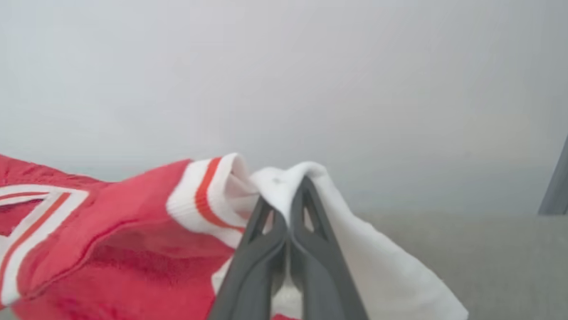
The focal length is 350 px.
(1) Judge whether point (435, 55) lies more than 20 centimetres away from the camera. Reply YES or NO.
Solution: YES
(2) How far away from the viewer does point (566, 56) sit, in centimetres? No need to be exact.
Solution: 36 centimetres
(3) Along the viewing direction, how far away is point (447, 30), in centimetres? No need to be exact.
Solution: 35 centimetres
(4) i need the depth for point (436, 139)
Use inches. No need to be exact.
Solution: 18 inches
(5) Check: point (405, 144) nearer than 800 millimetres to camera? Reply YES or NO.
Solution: YES
